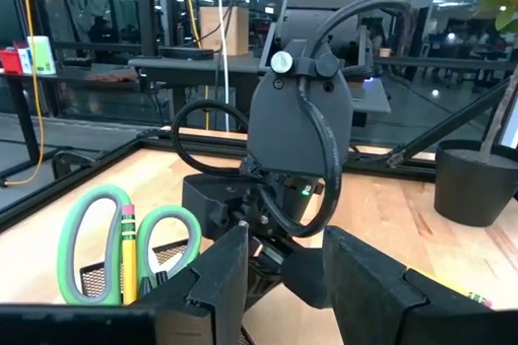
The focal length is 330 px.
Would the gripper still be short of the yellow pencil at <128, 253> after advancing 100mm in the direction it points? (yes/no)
no
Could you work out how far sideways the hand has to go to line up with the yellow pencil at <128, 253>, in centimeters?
8cm to the left
